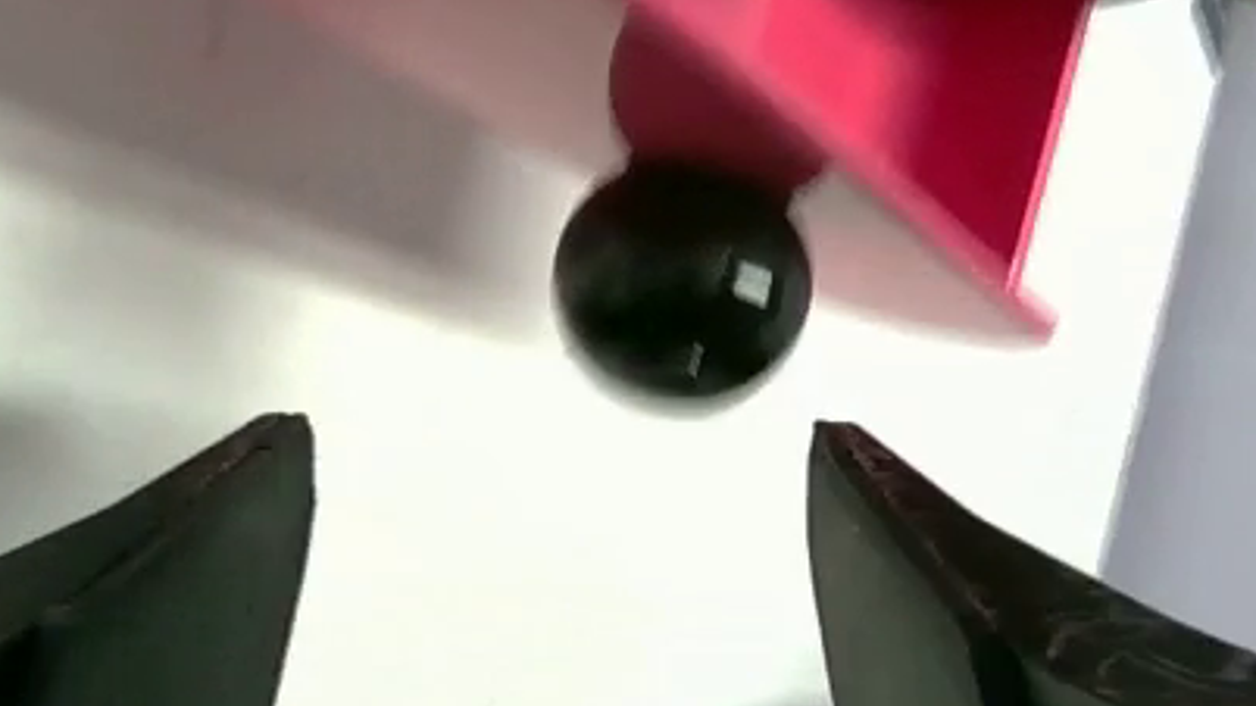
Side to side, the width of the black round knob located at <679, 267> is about 3.0 cm.
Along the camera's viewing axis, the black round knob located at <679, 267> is 13.6 cm out.
